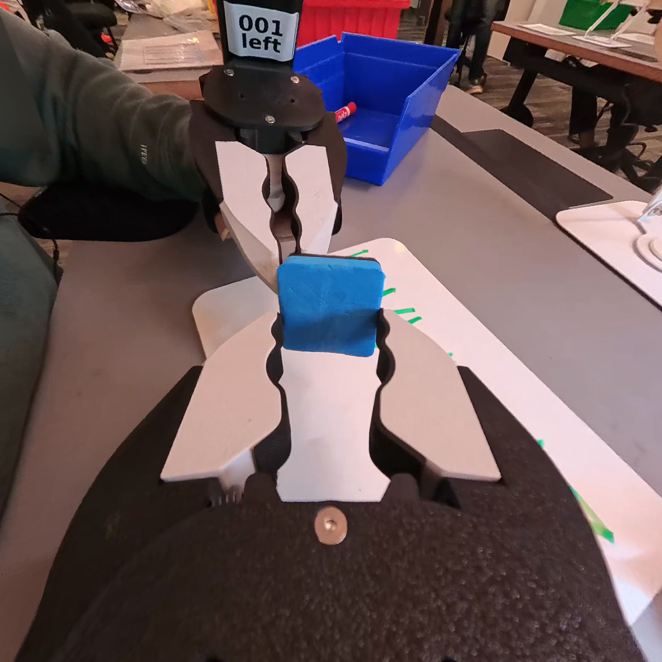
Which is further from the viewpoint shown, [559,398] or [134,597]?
[559,398]

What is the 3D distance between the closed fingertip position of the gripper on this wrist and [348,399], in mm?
87

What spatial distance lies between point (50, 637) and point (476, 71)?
4.485m

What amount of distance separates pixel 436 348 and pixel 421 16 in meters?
7.382

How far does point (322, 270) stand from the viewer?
0.412 ft

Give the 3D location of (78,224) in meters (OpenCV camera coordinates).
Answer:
(-0.267, -0.112, 0.294)

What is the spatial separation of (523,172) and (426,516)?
1.820 feet

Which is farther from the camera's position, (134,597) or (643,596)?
(643,596)

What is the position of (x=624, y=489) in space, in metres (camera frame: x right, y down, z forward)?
(0.188, 0.102, 0.178)

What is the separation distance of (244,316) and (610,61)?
1.924m

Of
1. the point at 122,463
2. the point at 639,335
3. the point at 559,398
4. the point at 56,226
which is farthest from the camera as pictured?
the point at 56,226

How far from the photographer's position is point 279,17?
5.91 inches

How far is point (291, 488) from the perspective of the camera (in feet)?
0.563

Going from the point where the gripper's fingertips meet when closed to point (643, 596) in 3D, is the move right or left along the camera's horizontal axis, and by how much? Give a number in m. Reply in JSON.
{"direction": "right", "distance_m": 0.167}

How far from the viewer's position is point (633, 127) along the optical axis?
5.003 feet

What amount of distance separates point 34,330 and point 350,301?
0.262 metres

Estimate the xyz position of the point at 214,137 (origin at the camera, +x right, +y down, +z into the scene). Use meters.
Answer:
(-0.066, -0.110, 0.158)

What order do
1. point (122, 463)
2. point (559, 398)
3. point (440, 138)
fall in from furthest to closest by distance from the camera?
point (440, 138), point (559, 398), point (122, 463)

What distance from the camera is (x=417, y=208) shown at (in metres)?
0.363

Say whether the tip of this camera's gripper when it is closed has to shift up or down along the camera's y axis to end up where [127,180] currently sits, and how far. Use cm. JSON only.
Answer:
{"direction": "up", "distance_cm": 15.7}

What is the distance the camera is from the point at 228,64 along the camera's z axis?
0.564 ft

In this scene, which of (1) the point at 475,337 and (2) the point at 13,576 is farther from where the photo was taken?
(1) the point at 475,337

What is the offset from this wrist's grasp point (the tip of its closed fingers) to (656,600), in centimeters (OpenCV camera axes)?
(17.3, 15.1, 0.3)

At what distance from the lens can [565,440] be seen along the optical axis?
195mm

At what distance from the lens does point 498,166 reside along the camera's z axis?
44.1 cm

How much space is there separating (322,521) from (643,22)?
3.218 meters

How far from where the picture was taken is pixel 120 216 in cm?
30.0
